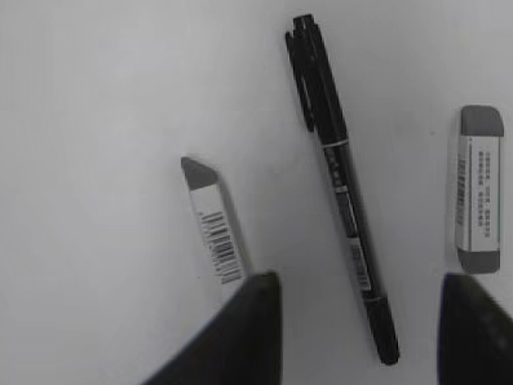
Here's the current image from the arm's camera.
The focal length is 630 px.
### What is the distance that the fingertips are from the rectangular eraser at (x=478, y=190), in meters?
about 0.140 m

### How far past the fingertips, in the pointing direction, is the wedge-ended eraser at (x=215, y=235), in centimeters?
about 10.3 cm

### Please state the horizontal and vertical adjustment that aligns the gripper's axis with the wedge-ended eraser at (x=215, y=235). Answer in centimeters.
5.1 cm left, then 3.5 cm down

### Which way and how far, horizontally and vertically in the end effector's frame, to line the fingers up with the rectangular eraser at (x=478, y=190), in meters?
0.048 m right, then 0.028 m down

